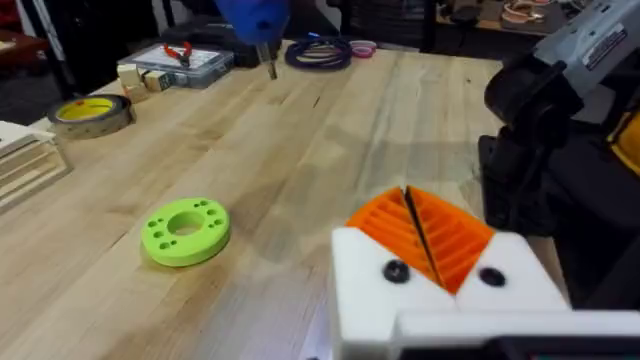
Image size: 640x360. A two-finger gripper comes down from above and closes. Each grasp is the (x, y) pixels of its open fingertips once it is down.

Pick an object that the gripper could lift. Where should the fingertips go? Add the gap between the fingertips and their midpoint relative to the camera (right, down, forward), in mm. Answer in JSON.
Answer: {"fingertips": [[171, 282], [191, 230]], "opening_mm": 69, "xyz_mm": [-136, 72, 368]}

